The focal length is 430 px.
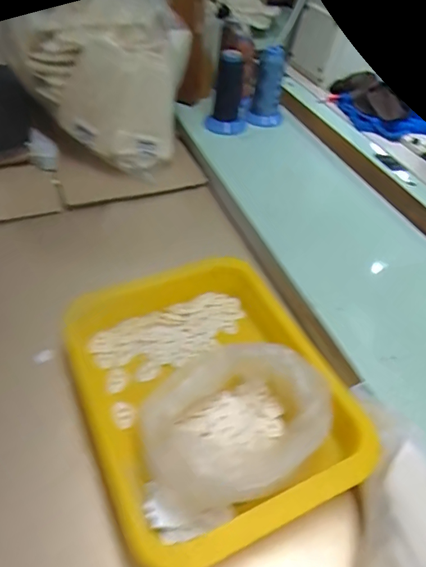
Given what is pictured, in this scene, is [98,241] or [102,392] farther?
[98,241]

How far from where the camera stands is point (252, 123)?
0.709 m

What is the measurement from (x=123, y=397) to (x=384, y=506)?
0.224 m

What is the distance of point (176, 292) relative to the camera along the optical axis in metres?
0.448

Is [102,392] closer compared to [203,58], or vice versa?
[102,392]

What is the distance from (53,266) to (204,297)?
0.239m

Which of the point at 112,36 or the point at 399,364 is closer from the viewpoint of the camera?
the point at 399,364

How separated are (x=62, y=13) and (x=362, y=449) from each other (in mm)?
607

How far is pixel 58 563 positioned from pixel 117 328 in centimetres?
27.0

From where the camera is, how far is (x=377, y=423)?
340mm

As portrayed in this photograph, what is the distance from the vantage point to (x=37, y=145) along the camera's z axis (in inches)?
26.15

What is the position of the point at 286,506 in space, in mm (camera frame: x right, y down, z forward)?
(51, 154, 301)

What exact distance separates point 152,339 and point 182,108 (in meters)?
0.433

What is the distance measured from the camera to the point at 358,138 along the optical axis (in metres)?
0.657

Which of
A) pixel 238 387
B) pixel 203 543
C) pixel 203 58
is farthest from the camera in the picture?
pixel 203 58

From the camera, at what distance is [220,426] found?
1.176 feet

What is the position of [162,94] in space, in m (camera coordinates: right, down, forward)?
(-0.069, -0.257, 0.592)

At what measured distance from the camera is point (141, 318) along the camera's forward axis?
444 millimetres

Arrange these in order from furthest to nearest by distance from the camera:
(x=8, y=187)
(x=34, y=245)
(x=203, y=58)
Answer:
1. (x=203, y=58)
2. (x=8, y=187)
3. (x=34, y=245)

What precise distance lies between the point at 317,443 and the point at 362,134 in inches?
19.89

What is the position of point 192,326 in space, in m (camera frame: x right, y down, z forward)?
(-0.021, 0.044, 0.445)

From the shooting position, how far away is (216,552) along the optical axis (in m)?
0.280

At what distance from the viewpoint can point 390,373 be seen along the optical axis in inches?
15.10
